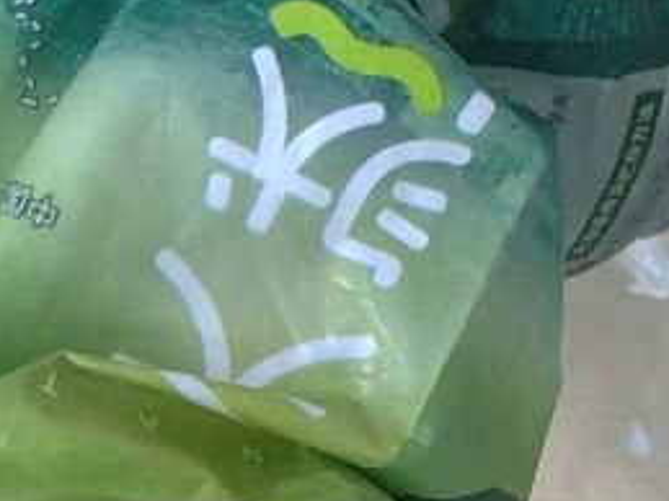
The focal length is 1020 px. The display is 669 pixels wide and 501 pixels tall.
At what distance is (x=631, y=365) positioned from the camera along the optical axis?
255mm

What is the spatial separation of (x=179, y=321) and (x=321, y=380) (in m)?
0.017

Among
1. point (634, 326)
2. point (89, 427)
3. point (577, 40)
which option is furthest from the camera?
point (634, 326)

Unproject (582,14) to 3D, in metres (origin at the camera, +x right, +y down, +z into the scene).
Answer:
(0.038, -0.036, 0.167)

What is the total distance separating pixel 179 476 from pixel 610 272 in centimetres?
16.9

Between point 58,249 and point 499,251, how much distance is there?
5.0cm

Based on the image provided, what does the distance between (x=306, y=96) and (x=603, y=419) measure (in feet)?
0.570

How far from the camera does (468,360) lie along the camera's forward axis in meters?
0.112

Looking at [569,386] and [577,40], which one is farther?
[569,386]

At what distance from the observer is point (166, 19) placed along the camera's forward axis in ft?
0.400

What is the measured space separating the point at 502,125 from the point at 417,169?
0.012 m

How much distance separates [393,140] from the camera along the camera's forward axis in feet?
0.385

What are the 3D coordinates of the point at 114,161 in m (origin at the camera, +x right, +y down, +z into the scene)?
(-0.026, -0.010, 0.118)

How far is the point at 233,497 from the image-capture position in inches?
4.09

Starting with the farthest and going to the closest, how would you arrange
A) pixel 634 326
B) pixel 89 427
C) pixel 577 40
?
1. pixel 634 326
2. pixel 577 40
3. pixel 89 427

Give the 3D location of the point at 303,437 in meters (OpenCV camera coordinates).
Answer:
(-0.003, 0.020, 0.107)

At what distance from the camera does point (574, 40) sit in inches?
6.57

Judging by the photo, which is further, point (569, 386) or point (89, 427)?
point (569, 386)

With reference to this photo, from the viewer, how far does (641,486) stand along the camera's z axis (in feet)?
0.863

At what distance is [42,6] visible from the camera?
152 millimetres

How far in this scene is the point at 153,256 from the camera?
0.114m
